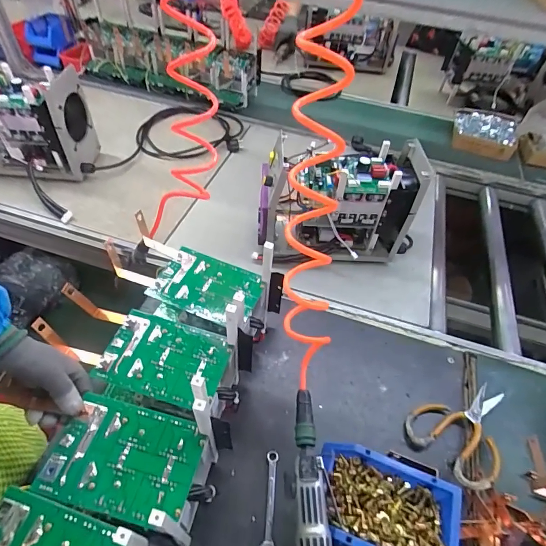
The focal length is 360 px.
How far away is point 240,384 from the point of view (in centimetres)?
61.4

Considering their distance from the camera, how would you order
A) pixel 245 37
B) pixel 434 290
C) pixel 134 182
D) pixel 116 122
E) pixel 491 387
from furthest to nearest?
1. pixel 245 37
2. pixel 116 122
3. pixel 134 182
4. pixel 434 290
5. pixel 491 387

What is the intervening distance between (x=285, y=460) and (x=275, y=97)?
46.76 inches

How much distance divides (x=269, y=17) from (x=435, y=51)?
0.747m

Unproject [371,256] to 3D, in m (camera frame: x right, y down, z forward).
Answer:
(0.222, -0.037, 0.808)

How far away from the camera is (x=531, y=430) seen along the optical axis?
57.8cm

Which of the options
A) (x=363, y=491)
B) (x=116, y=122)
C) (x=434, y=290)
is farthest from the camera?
(x=116, y=122)

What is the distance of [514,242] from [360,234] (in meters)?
1.282

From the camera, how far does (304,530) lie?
407mm

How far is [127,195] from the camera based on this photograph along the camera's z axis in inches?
36.29

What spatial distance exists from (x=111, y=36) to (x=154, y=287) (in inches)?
43.17

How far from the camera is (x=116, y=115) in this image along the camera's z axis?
1170 mm

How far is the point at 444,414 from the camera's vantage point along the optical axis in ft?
1.953

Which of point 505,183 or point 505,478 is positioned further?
point 505,183

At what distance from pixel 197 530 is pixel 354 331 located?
0.399 meters

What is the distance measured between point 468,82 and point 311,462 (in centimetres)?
142.1

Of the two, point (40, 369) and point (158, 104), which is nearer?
point (40, 369)

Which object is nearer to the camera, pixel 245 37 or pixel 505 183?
pixel 505 183

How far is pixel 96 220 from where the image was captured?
0.840 metres

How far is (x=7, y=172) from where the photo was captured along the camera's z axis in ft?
2.997

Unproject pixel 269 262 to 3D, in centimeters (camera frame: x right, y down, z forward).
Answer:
(-0.6, -1.5, 55.0)

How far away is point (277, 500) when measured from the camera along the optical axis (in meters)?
0.506

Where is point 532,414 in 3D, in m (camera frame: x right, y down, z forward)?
(0.425, 0.232, 0.592)
